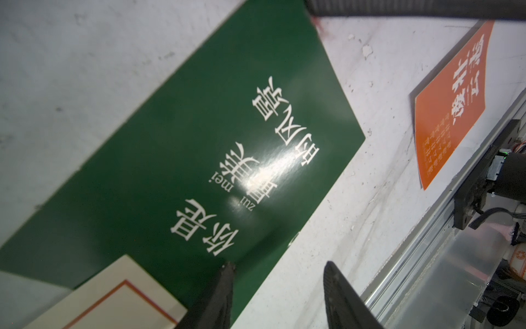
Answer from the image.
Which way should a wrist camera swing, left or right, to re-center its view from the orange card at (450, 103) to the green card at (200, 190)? Left
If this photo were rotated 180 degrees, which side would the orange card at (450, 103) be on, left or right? Left
